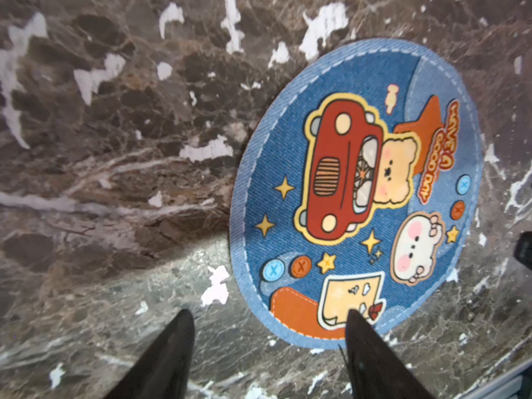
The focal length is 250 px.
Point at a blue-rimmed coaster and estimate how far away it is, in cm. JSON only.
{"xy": [355, 195], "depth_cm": 14.4}
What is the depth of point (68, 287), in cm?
10.7
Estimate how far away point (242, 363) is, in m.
0.149
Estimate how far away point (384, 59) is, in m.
0.129
